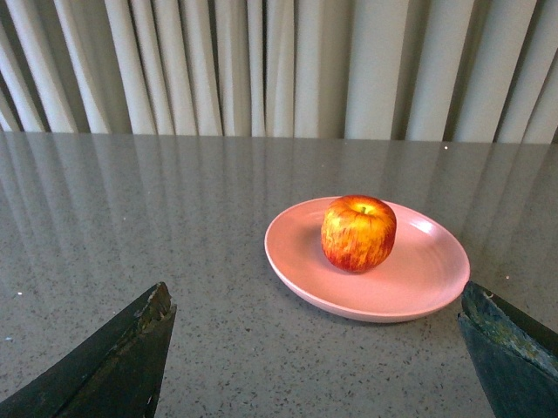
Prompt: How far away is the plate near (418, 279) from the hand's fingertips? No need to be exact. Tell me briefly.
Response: 26 centimetres in a straight line.

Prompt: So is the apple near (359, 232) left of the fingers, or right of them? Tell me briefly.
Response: I'm going with right.

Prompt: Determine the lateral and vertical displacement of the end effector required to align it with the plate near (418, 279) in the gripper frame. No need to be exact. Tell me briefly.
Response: Go 12 centimetres right and 15 centimetres down.

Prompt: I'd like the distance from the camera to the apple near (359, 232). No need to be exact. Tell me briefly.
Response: It's about 30 centimetres away.

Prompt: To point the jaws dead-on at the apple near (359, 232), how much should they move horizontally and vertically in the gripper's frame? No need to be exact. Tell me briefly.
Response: The gripper should go 6 centimetres right and 10 centimetres down.

